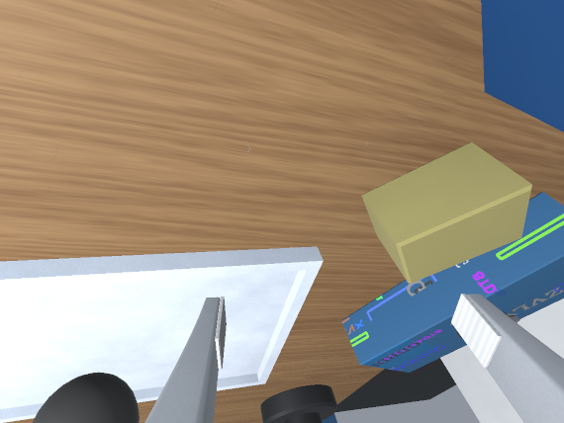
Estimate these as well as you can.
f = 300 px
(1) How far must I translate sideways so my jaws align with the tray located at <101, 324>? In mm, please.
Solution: Left: 123 millimeters
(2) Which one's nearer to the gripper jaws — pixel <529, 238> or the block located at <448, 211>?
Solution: The block located at <448, 211>
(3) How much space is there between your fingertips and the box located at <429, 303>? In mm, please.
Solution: Approx. 125 millimeters
